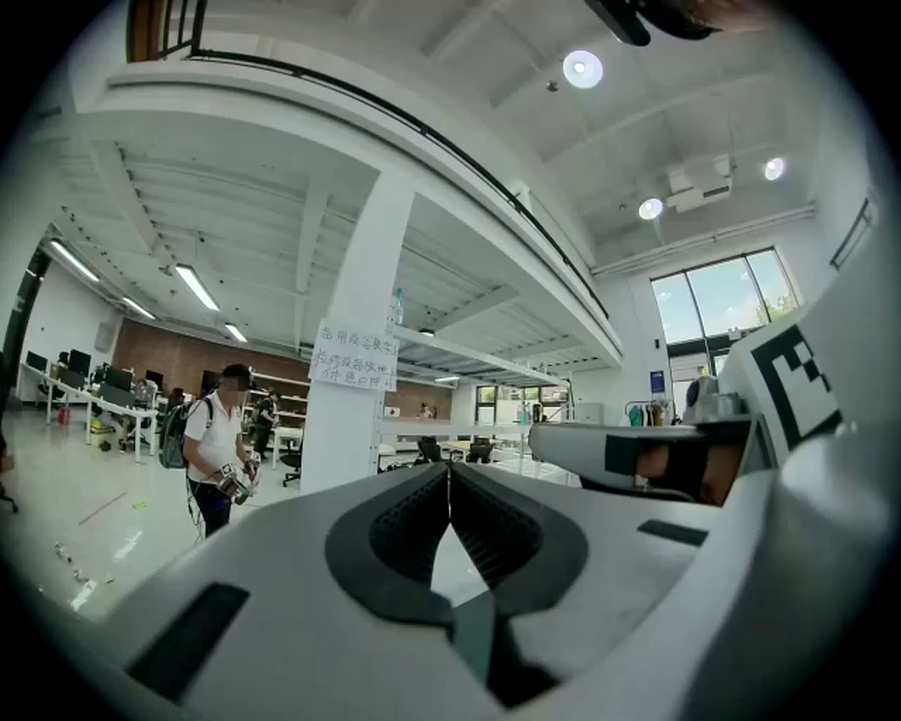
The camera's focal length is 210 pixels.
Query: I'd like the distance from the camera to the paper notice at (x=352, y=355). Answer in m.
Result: 0.692
